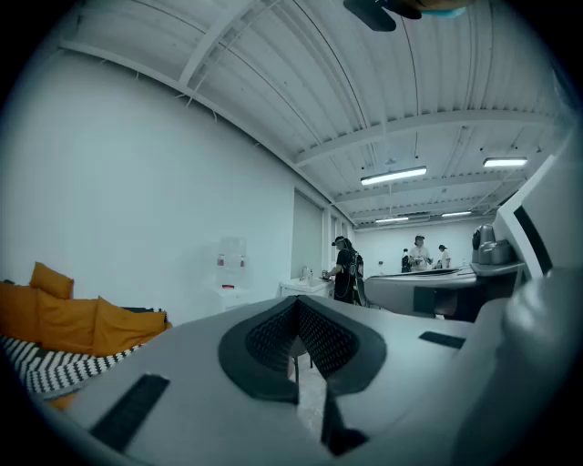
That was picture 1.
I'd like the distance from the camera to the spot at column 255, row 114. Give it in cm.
137 cm

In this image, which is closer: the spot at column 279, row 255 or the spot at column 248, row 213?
the spot at column 248, row 213

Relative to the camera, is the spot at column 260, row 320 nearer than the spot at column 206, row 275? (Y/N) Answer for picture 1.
Y

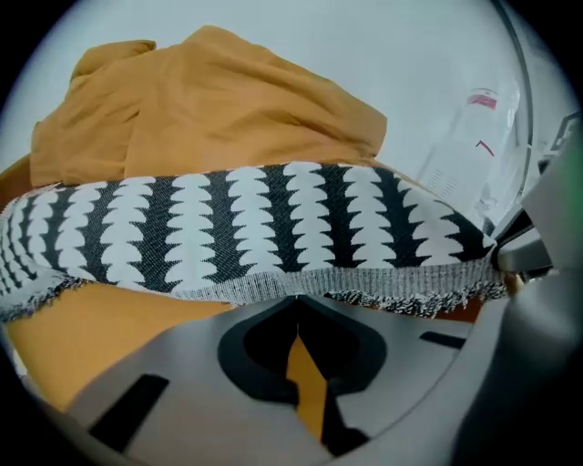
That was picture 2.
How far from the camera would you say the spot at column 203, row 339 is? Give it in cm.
5 cm

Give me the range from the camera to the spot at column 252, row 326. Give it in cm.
6 cm

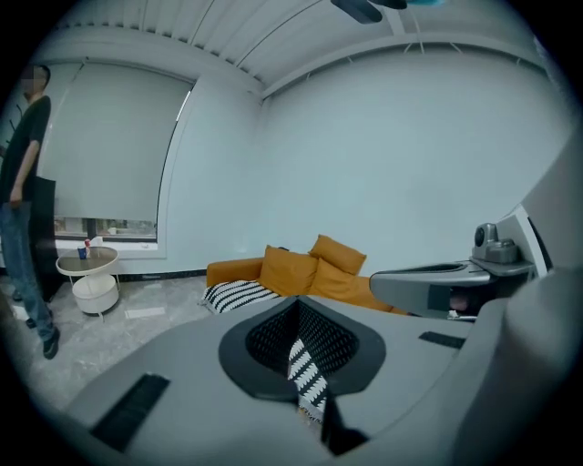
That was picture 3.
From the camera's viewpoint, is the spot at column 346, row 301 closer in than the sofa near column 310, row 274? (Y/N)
Y

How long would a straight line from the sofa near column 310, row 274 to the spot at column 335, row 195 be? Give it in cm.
55 cm

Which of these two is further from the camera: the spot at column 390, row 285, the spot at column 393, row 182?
the spot at column 393, row 182

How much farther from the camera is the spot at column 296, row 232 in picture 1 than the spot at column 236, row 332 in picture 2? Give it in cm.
240 cm

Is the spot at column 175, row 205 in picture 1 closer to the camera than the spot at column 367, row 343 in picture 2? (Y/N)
N

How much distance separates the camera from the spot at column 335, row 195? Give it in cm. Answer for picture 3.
91 cm

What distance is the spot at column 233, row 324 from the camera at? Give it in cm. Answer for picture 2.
6 cm

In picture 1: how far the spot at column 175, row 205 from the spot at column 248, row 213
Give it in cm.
81 cm

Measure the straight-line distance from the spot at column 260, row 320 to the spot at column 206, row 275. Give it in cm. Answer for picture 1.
138 cm

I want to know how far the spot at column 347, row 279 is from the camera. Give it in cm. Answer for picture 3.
71 cm

